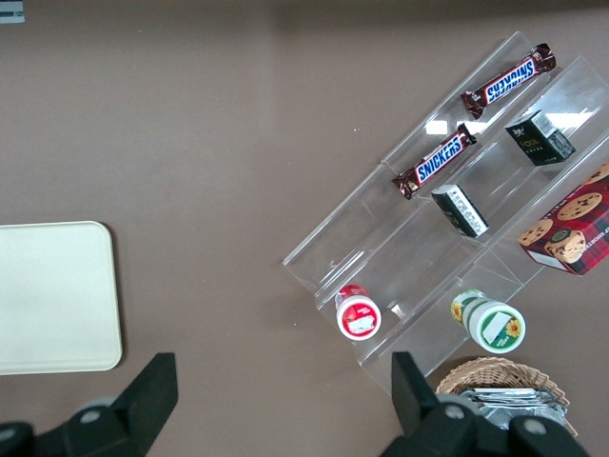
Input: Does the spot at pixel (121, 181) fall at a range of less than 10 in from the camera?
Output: No
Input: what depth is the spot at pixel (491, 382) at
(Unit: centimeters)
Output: 61.7
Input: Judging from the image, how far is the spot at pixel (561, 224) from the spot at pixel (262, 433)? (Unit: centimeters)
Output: 56.2
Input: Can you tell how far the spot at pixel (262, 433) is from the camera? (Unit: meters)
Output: 0.655
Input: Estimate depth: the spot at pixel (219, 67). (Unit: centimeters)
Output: 59.7
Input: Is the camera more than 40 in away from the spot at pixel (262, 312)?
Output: No
